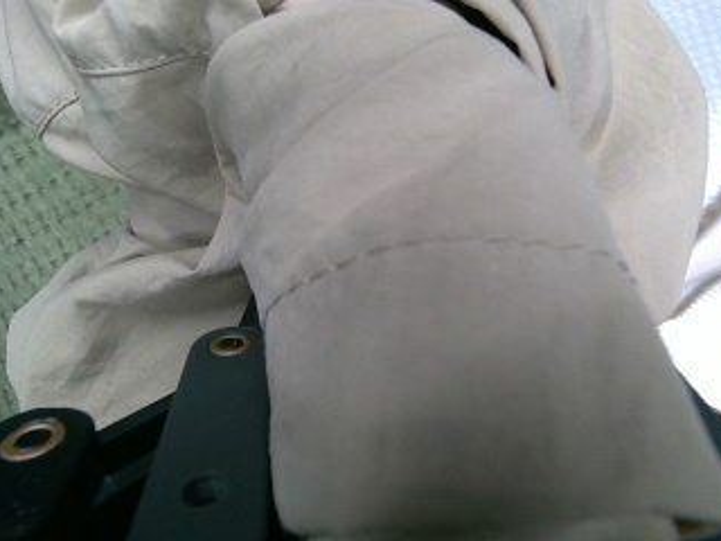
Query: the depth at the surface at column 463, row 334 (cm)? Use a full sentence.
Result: The distance between the lens and the surface at column 463, row 334 is 5.8 centimeters.
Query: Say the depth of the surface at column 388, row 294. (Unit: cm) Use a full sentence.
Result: The z-distance from the camera to the surface at column 388, row 294 is 6.2 centimeters.
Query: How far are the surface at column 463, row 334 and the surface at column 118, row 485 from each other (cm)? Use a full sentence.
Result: The vector from the surface at column 463, row 334 to the surface at column 118, row 485 has a length of 5.2 centimeters.
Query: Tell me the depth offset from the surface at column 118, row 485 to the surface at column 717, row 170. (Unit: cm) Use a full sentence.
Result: The depth of the surface at column 717, row 170 minus the depth of the surface at column 118, row 485 comes out to 26.6 centimeters.
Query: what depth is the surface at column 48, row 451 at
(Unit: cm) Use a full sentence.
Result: In this image, the depth of the surface at column 48, row 451 is roughly 6.2 centimeters.
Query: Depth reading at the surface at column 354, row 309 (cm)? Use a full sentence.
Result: The surface at column 354, row 309 is at a depth of 6.3 centimeters.
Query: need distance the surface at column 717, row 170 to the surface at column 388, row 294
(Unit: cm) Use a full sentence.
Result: The estimated distance from the surface at column 388, row 294 to the surface at column 717, row 170 is 37.3 centimeters.
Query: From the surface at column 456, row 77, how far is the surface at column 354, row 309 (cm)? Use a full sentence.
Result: As the crow flies, the surface at column 456, row 77 to the surface at column 354, row 309 is 4.3 centimeters.
